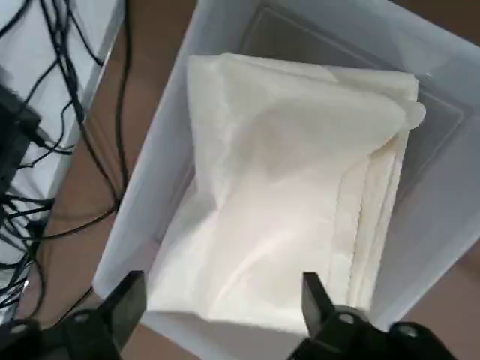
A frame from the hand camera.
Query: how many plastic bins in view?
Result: Just one
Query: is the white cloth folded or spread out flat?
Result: The white cloth is folded.
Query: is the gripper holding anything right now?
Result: No, the jaws are open and don't appear to be holding anything.
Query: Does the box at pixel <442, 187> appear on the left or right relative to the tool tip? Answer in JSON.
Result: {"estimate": "right"}
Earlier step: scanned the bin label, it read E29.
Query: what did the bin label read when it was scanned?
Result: The bin label read E29.
